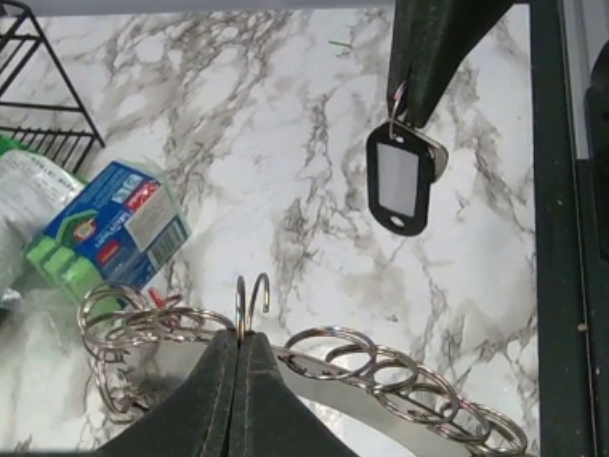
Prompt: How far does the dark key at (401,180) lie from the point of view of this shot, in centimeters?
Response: ~20.8cm

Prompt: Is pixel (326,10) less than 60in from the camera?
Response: yes

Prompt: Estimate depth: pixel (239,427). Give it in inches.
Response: ~3.4in

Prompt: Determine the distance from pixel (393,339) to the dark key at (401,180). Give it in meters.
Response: ~0.302m

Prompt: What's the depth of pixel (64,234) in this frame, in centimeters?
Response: ~50.2cm

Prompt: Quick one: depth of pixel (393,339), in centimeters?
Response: ~49.0cm

